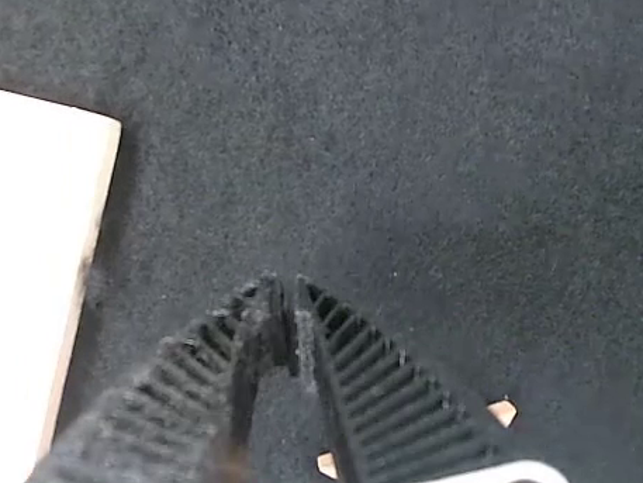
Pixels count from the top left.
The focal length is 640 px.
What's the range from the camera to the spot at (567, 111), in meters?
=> I'd estimate 0.156 meters.
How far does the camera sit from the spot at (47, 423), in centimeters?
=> The camera is 15.3 centimeters from the spot at (47, 423).
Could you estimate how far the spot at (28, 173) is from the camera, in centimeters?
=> Its depth is about 15.1 centimeters.
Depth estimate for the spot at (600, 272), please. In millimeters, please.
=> It's about 158 millimeters away.
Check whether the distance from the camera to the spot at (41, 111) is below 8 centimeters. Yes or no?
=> no
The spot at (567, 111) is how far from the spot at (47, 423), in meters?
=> Just about 0.145 meters.
